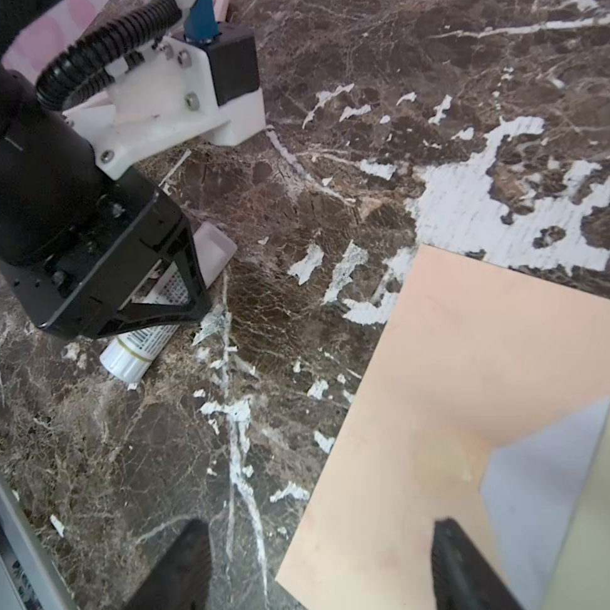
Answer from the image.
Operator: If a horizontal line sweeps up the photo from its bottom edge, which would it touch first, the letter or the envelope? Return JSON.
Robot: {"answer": "the letter"}
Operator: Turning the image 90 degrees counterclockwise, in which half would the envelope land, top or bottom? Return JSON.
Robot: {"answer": "top"}
